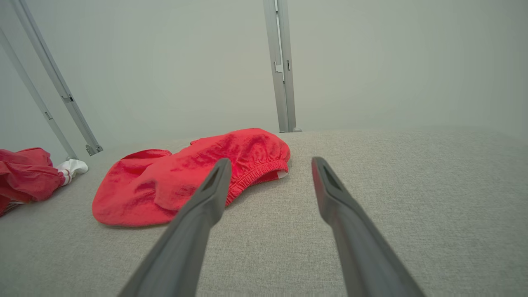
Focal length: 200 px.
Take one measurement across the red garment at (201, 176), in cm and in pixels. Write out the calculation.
Real size ≈ 31.7 cm
Endpoints: (94, 199), (288, 158)
Apparent size = √((288 - 94)² + (199 - 158)²) = 198 px
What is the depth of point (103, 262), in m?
0.249
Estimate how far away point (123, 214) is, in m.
0.283
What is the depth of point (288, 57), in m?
0.723
